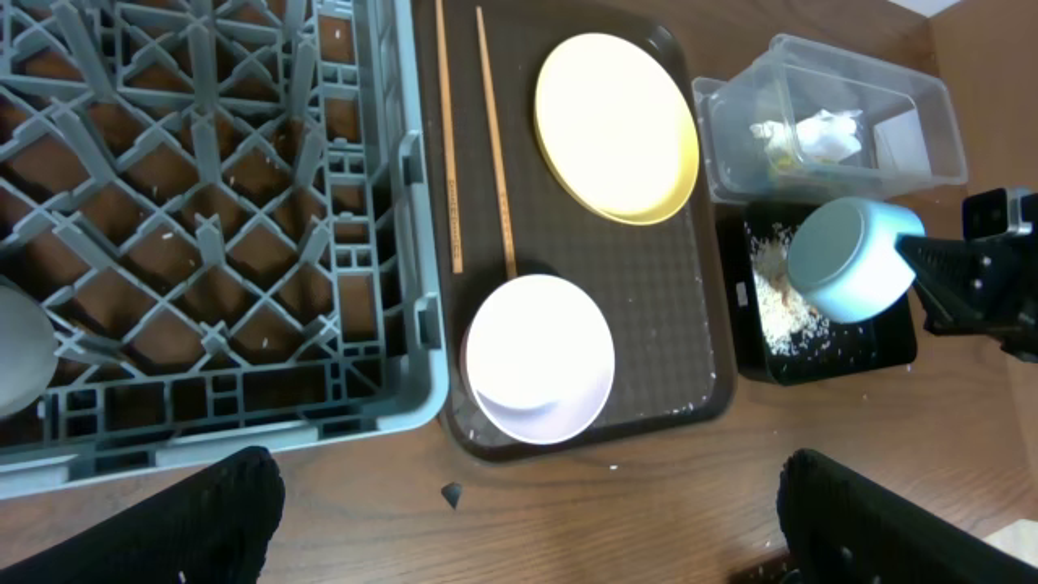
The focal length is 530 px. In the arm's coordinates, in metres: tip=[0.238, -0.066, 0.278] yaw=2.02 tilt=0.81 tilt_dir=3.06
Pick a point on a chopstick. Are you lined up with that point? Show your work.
Chopstick: at (484, 55)
Spot straight below the gripper: (338, 434)
Offset right in the image: about 0.107 m
Offset up in the image: about 0.306 m
Image right, in the arm's axes = (cos(yaw), sin(yaw)) = (cos(2.02), sin(2.02)) = (-0.434, 0.901)
Image up, in the arm's axes = (-sin(yaw), cos(yaw)) = (-0.901, -0.434)
Move = offset right * image right + offset up * image up = 0.107 * (-0.434, 0.901) + 0.306 * (-0.901, -0.434) = (-0.322, -0.036) m
Target = tip + move = (0.238, -0.066) + (-0.322, -0.036) = (-0.084, -0.102) m
Length of the move = sqrt((-0.322)^2 + (-0.036)^2) = 0.324 m
Lined up (within 0.02 m)? 0.324 >= 0.02, so no
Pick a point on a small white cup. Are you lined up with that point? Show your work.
Small white cup: at (852, 276)
Spot straight below the gripper: (338, 434)
Offset right in the image: about 0.394 m
Offset up in the image: about 0.123 m
Image right, in the arm's axes = (cos(yaw), sin(yaw)) = (cos(2.02), sin(2.02)) = (-0.434, 0.901)
Image up, in the arm's axes = (-sin(yaw), cos(yaw)) = (-0.901, -0.434)
Move = offset right * image right + offset up * image up = 0.394 * (-0.434, 0.901) + 0.123 * (-0.901, -0.434) = (-0.282, 0.302) m
Target = tip + move = (0.238, -0.066) + (-0.282, 0.302) = (-0.044, 0.236) m
Length of the move = sqrt((-0.282)^2 + 0.302^2) = 0.413 m
Lined up (within 0.02 m)? 0.413 >= 0.02, so no
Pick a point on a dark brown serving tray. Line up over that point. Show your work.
Dark brown serving tray: at (646, 268)
Spot straight below the gripper: (338, 434)
Offset right in the image: about 0.280 m
Offset up in the image: about 0.144 m
Image right, in the arm's axes = (cos(yaw), sin(yaw)) = (cos(2.02), sin(2.02)) = (-0.434, 0.901)
Image up, in the arm's axes = (-sin(yaw), cos(yaw)) = (-0.901, -0.434)
Move = offset right * image right + offset up * image up = 0.280 * (-0.434, 0.901) + 0.144 * (-0.901, -0.434) = (-0.251, 0.190) m
Target = tip + move = (0.238, -0.066) + (-0.251, 0.190) = (-0.013, 0.124) m
Length of the move = sqrt((-0.251)^2 + 0.190^2) = 0.315 m
Lined up before moving (within 0.02 m)? 0.315 >= 0.02, so no
